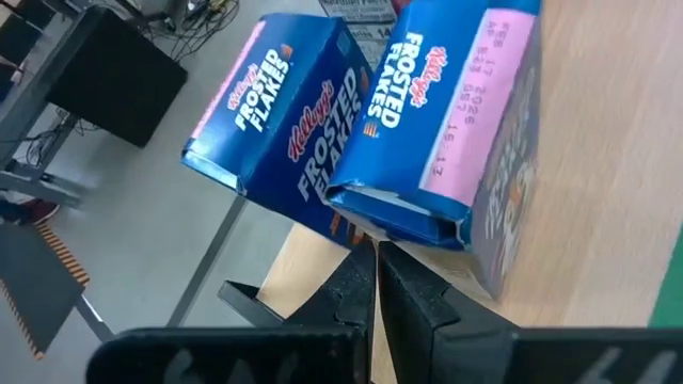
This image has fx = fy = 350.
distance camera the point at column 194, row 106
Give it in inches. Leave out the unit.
79.5
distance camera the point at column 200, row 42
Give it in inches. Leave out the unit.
88.4
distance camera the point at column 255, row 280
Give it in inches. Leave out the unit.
55.1
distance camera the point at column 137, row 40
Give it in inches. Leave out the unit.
74.9
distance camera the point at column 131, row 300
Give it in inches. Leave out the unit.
65.6
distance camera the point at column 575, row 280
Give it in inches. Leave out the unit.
6.5
